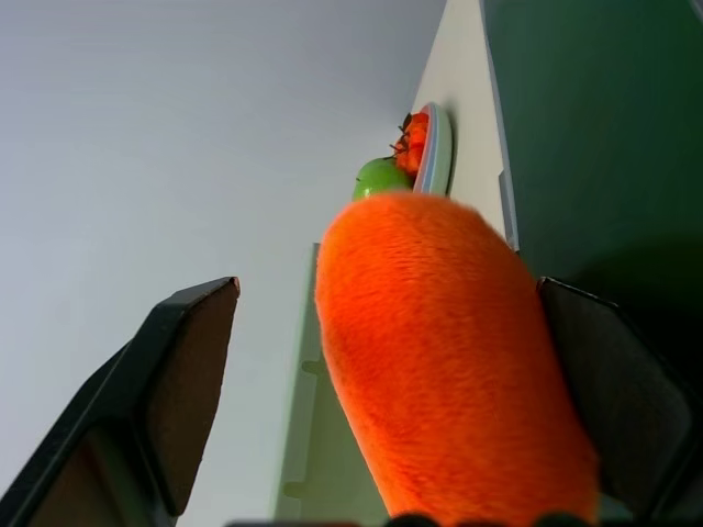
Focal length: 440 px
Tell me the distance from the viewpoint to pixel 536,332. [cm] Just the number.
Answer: 9.1
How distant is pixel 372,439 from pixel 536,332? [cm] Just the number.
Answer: 4.1
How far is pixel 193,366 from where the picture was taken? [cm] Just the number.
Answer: 7.4
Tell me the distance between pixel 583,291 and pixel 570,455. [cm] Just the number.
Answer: 3.1
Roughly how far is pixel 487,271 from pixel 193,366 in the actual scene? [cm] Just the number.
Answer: 6.2
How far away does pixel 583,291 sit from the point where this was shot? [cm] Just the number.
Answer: 8.6
